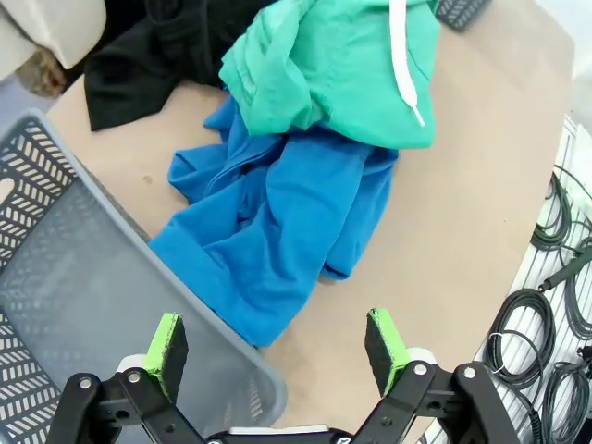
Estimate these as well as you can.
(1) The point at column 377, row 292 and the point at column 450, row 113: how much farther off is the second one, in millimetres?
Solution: Around 56 millimeters deeper.
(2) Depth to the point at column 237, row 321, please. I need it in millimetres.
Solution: Approximately 256 millimeters.
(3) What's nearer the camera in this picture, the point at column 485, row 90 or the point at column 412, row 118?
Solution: The point at column 412, row 118 is closer to the camera.
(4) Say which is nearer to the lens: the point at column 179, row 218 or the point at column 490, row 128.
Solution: The point at column 179, row 218, it seems.
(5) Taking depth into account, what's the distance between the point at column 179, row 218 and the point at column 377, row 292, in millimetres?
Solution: It comes to 205 millimeters.
